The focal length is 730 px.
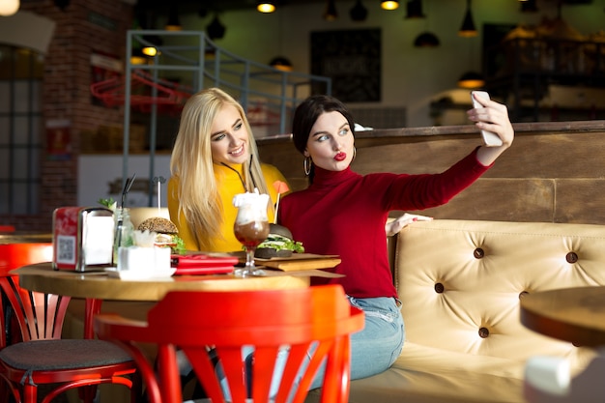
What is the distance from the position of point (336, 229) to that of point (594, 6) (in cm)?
993

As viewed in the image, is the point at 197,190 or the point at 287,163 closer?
the point at 197,190

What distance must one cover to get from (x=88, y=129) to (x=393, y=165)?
6878 mm

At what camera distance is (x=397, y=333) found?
1.99 meters

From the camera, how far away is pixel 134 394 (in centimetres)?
202

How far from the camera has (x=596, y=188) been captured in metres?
2.35

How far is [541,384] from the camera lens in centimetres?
91

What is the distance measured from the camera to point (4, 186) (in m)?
9.66

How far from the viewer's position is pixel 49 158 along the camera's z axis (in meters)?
9.02

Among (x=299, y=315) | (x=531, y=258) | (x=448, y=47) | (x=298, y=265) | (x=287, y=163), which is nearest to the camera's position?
(x=299, y=315)

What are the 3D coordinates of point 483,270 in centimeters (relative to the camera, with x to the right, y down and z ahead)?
(57, 22, 230)

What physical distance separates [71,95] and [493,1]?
616 centimetres

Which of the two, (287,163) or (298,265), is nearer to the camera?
(298,265)

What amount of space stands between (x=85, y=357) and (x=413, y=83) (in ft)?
31.4

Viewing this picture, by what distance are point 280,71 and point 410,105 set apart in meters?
5.48

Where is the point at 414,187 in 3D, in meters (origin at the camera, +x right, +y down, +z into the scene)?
(0.32, -0.04, 2.08)

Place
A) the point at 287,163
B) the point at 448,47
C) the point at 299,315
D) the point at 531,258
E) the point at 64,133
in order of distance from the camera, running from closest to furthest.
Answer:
the point at 299,315, the point at 531,258, the point at 287,163, the point at 64,133, the point at 448,47

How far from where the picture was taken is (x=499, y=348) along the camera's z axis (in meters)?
2.24

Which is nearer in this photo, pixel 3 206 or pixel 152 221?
pixel 152 221

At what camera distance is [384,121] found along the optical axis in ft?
36.2

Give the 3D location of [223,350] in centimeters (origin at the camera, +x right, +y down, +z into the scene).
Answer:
(-12, 23, 115)

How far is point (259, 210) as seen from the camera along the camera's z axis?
5.59ft

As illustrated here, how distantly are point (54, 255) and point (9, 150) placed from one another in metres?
8.50
